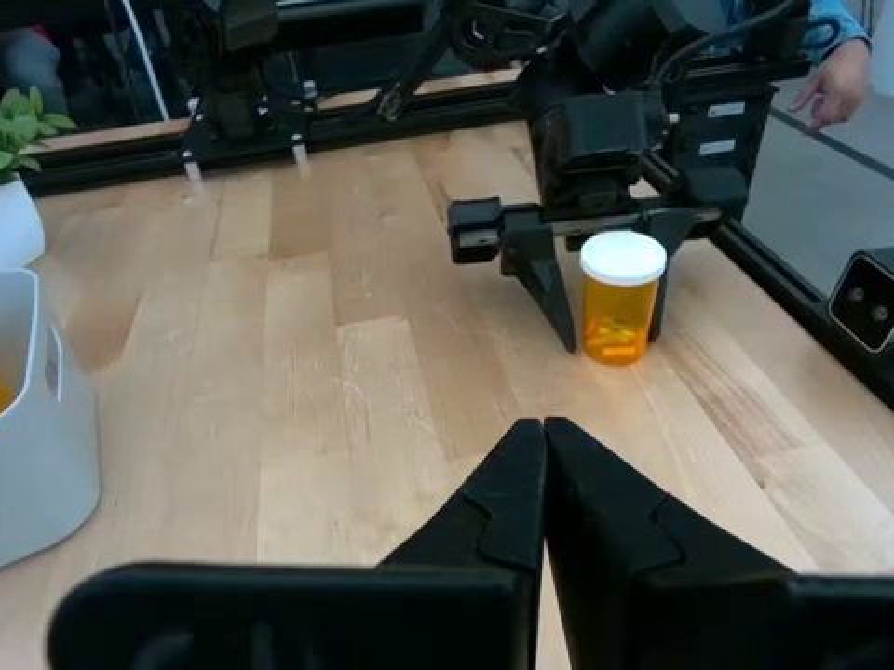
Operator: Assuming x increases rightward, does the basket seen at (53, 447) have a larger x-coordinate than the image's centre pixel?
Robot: No
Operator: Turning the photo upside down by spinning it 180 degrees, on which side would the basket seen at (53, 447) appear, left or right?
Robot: Right
